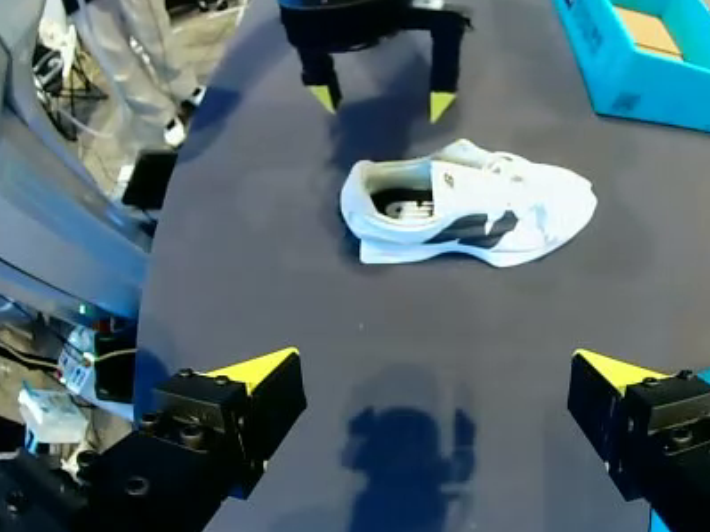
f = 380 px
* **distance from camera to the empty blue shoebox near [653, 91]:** 36.9 centimeters
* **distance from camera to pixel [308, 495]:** 35.9 centimeters
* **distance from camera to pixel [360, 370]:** 39.5 centimeters
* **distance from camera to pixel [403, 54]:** 53.0 centimeters
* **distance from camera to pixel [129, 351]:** 81.4 centimeters
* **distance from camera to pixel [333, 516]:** 34.8 centimeters
